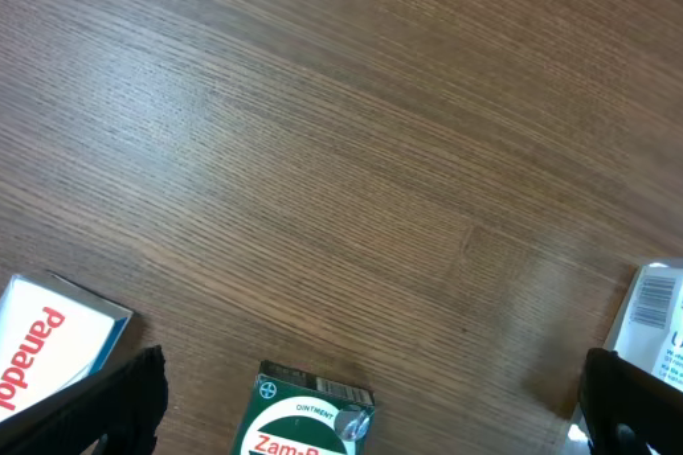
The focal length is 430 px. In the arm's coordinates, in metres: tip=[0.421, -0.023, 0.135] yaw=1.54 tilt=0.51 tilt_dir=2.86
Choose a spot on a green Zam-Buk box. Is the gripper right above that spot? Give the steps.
Green Zam-Buk box: at (309, 414)
Going straight down, the gripper lands at: (337, 288)
Error right in the image ≈ -0.014 m
Error up in the image ≈ -0.058 m
Image right, in the arm's axes = (cos(yaw), sin(yaw)) = (cos(1.54), sin(1.54)) = (0.031, 1.000)
Image up, in the arm's axes = (-sin(yaw), cos(yaw)) = (-1.000, 0.031)
Move = error right · image right + error up · image up = -0.014 · (0.031, 1.000) + (-0.058) · (-1.000, 0.031) = (0.058, -0.016) m
Goal = tip + move = (0.421, -0.023) + (0.058, -0.016) = (0.479, -0.039) m
Distance to move = √(0.058² + (-0.016)²) = 0.060 m
Lined up (within 0.02 m)? 0.060 ≥ 0.02, so no
